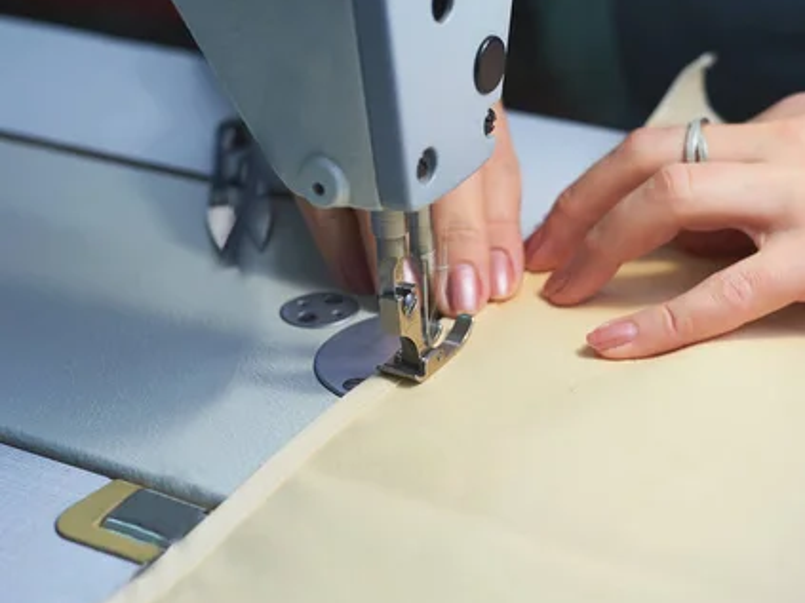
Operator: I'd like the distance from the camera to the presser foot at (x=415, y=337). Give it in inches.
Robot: 21.5 inches.
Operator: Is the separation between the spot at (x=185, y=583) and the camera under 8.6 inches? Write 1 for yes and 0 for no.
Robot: 0
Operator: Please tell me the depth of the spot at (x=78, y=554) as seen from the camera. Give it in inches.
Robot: 19.3 inches.
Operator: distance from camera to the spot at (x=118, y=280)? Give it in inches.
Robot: 24.0 inches.
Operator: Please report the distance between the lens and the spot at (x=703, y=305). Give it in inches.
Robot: 22.5 inches.
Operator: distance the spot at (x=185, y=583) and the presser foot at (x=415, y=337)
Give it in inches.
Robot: 4.4 inches.
